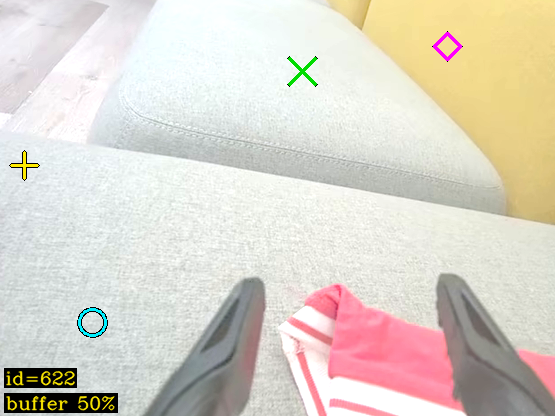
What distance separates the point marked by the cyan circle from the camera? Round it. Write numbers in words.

Twenty centimetres.

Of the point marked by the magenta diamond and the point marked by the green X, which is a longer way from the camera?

The point marked by the magenta diamond.

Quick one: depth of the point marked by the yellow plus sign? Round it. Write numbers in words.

Thirty centimetres.

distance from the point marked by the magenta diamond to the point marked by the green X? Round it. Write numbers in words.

Forty-five centimetres.

